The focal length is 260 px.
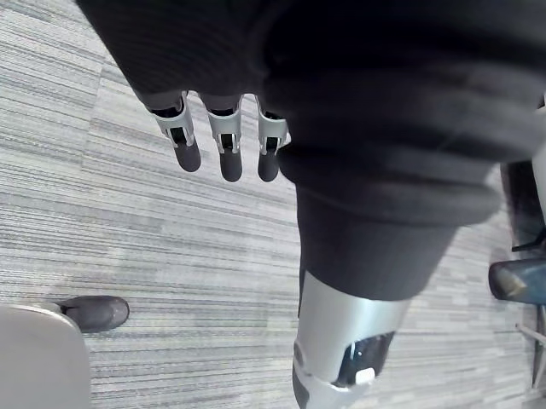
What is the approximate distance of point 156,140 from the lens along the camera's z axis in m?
0.58

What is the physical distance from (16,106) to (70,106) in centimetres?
8.2

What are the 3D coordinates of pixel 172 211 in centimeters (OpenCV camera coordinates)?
(-23.4, -0.1, 57.0)

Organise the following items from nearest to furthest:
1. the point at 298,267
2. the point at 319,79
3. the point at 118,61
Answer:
the point at 319,79 → the point at 118,61 → the point at 298,267

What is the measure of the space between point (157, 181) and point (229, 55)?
56.2 cm

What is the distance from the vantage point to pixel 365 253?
0.07 meters

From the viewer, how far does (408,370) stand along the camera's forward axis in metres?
0.85

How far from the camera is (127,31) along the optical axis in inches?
2.43

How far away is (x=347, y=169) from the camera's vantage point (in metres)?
0.06

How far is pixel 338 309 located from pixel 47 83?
685mm

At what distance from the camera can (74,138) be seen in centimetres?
50.6

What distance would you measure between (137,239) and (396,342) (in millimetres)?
824

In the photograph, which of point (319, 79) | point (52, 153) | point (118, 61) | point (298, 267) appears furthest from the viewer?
point (298, 267)

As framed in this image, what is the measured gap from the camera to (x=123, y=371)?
48.7cm

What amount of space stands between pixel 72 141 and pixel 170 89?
565 millimetres

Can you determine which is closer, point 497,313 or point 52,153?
point 52,153

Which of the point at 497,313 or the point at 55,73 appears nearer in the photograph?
the point at 55,73

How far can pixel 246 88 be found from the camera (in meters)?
0.07

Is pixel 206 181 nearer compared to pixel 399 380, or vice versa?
pixel 206 181

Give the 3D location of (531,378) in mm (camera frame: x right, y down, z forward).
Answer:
(1253, 826, 1252)

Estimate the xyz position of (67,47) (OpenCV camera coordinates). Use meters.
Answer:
(-0.428, -0.335, 0.523)

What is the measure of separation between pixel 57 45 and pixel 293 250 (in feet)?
2.22

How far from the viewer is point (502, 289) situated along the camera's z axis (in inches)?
45.29
